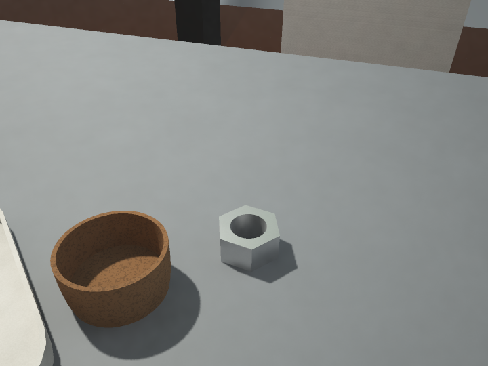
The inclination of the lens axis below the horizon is 35 degrees.
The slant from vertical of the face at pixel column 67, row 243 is 0 degrees.
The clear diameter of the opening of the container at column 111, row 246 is 6 centimeters.
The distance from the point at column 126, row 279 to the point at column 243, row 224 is 9 centimeters.
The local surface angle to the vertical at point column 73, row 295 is 1 degree.
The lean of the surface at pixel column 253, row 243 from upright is 90 degrees.
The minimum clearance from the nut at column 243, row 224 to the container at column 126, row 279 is 3 centimeters.
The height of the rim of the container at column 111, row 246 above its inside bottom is 3 centimeters.
